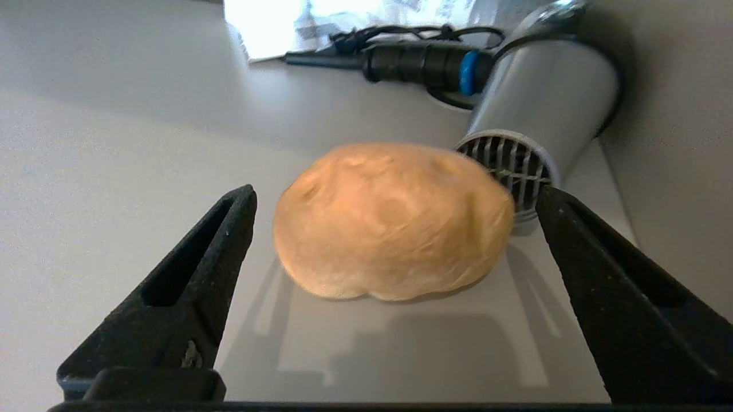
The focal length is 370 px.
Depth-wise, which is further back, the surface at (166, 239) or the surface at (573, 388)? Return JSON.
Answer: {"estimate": "surface at (166, 239)"}
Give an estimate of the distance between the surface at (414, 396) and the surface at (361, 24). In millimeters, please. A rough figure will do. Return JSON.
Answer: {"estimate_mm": 340}
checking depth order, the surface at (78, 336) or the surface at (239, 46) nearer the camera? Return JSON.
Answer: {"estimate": "surface at (78, 336)"}
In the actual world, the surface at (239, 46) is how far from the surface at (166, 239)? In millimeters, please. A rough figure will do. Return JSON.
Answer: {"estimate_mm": 239}
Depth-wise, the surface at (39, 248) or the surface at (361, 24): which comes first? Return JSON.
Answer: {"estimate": "surface at (39, 248)"}
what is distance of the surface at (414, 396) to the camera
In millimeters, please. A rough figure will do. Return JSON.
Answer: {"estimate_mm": 127}
